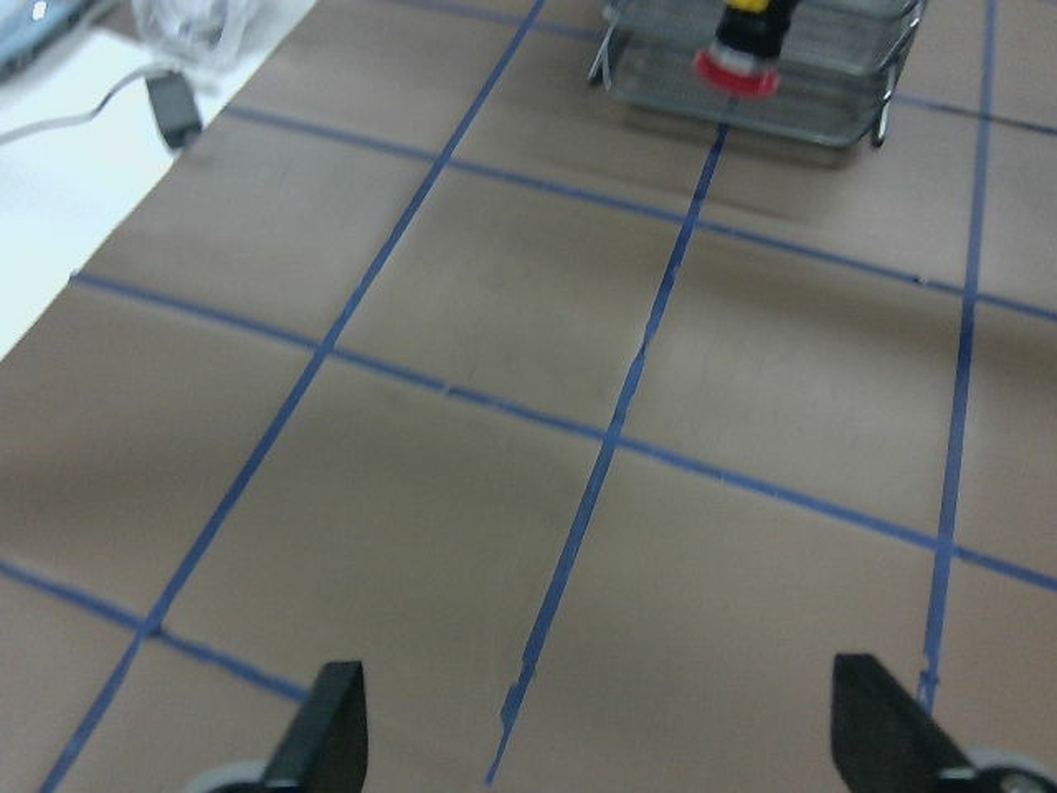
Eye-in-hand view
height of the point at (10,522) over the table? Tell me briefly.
The point at (10,522) is 0.0 in above the table.
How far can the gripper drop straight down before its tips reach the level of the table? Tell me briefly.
To bring its tips level with the table, the hand must descend 12.7 in.
